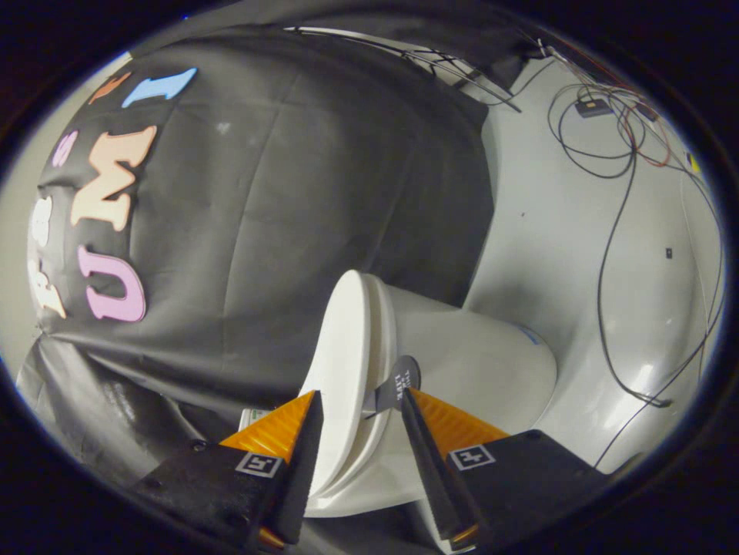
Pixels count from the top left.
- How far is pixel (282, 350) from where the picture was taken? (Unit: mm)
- 611 millimeters.
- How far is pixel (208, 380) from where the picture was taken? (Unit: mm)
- 591 millimeters.
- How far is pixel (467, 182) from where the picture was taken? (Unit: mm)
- 528 millimeters.
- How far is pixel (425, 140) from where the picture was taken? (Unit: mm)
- 497 millimeters.
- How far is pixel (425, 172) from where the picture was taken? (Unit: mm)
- 513 millimeters.
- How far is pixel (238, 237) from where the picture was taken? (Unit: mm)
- 494 millimeters.
